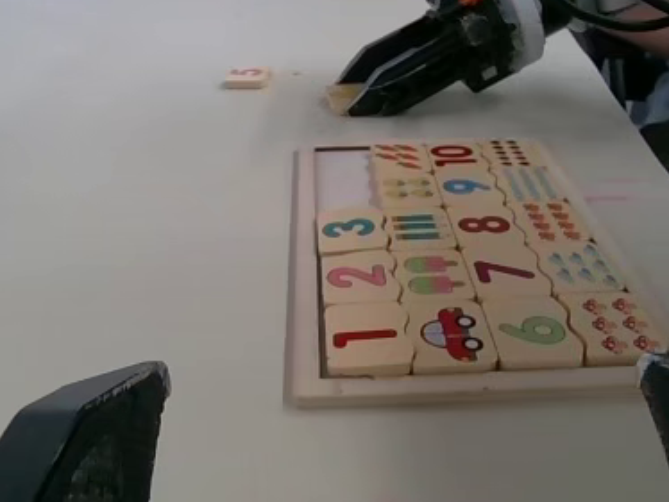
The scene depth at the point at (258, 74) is 48 cm.
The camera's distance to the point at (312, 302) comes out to 25 cm.
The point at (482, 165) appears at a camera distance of 35 cm.
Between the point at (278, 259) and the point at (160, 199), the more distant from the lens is the point at (160, 199).
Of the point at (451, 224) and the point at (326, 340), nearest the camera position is the point at (326, 340).
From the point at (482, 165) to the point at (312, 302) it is 14 cm.
